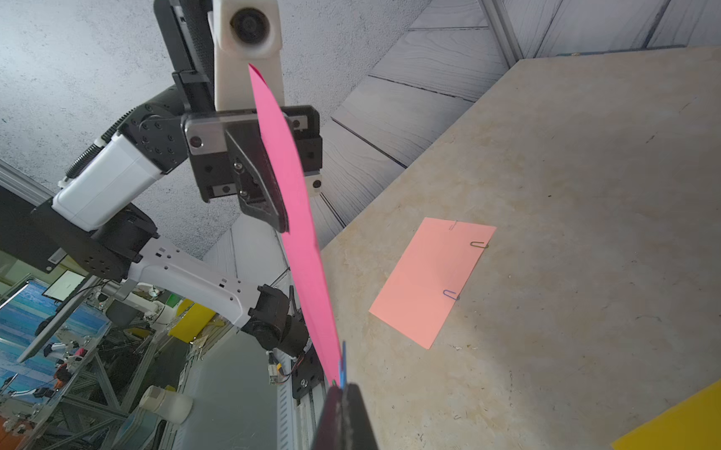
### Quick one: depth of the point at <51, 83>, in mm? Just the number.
510

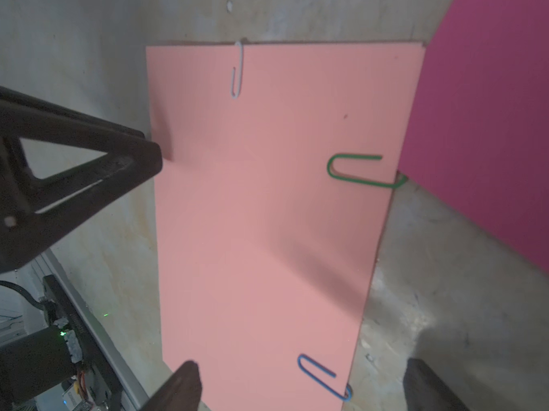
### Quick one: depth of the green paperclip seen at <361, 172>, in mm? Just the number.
95

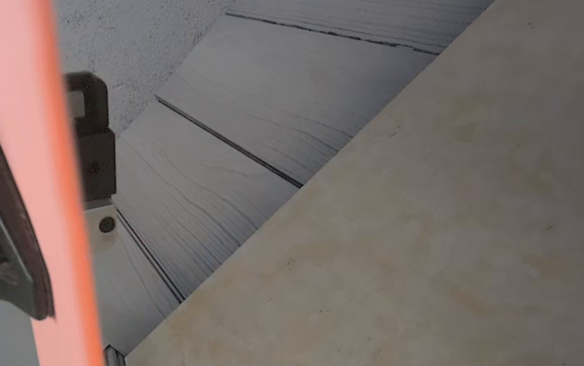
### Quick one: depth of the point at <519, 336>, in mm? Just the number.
419

